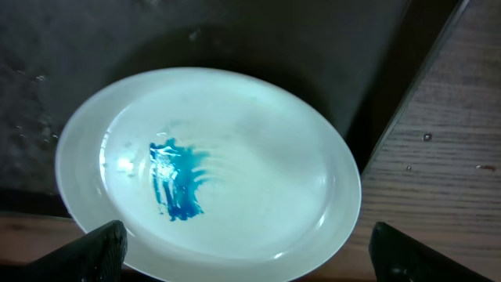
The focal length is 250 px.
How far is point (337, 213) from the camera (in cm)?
16.4
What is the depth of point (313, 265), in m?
0.180
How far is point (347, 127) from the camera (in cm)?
14.8
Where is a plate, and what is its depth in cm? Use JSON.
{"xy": [211, 172], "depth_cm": 16.4}
